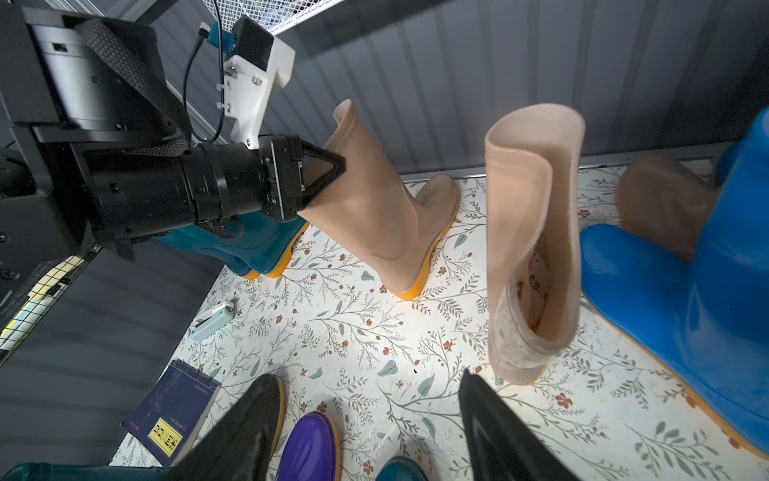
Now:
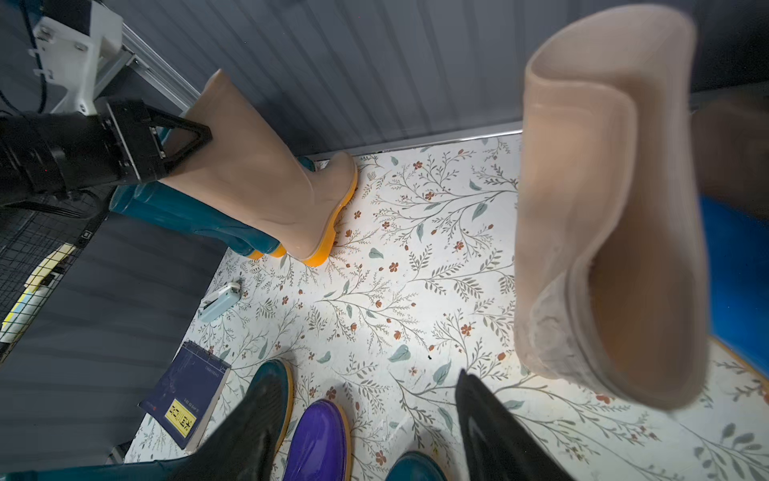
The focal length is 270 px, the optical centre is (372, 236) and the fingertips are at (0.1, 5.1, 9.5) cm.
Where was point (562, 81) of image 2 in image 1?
[508, 149]
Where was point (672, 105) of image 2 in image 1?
[571, 170]
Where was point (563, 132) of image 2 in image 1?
[512, 182]
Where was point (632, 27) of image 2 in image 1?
[551, 116]
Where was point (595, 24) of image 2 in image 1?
[528, 112]
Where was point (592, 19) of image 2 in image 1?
[527, 109]
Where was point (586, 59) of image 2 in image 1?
[523, 135]
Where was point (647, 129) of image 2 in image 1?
[559, 184]
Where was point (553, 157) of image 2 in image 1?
[506, 199]
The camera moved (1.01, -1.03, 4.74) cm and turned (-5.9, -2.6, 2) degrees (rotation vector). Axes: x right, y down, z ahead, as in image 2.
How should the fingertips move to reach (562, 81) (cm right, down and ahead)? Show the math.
Same point in image 1: (508, 149)
Lens distortion: small
With the camera's turn undone = (508, 149) rotated by (5.9, 2.6, -2) degrees = (526, 109)
Disparity in x = 526 - 562 = -36 px
Pixels from centre = 526 - 372 = 154 px
Depth = (focal length * move right - pixels from centre * move ahead) / disparity = (270 * 1.01 - 154 * 4.74) / (-36) = (272.7 - 729.96) / (-36) = -457.26 / (-36) = 12.7 cm
Right of the camera ≈ 9.0 cm
Down from the camera ≈ -6.8 cm
From the fingertips = (right, down, depth) - fingertips = (9.0, -6.8, 12.7) - (0.1, 5.1, 9.5) = (8.9, -11.9, 3.2) cm
Between the fingers? no
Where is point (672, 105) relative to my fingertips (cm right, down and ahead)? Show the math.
Same point in image 1: (571, 170)
Lens distortion: small
With the camera's turn undone = (571, 170) rotated by (5.9, 2.6, -2) degrees = (595, 129)
Disparity in x = 595 - 672 = -77 px
Pixels from centre = 595 - 372 = 223 px
Depth = (focal length * move right - pixels from centre * move ahead) / disparity = (270 * 1.01 - 223 * 4.74) / (-77) = (272.7 - 1057.02) / (-77) = -784.32 / (-77) = 10.2 cm
Right of the camera ≈ 11.4 cm
Down from the camera ≈ -4.6 cm
From the fingertips = (right, down, depth) - fingertips = (11.4, -4.6, 10.2) - (0.1, 5.1, 9.5) = (11.3, -9.7, 0.7) cm
Between the fingers? no
